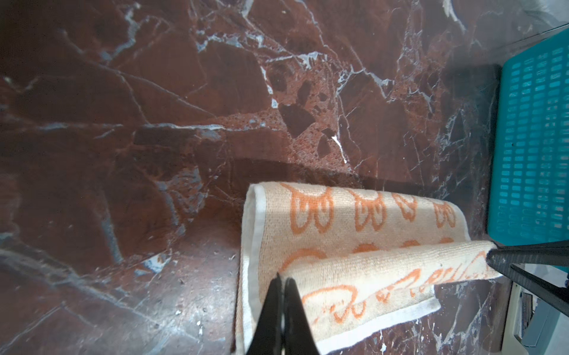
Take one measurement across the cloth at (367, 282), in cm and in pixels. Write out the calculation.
Real size ~ 13.3 cm
Endpoints: (366, 337), (371, 190)
Apparent size = sqrt((371 - 366)**2 + (337 - 190)**2) = 147 px
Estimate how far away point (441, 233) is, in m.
0.211
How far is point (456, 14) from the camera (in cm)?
26.0
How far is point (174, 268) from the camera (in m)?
0.120
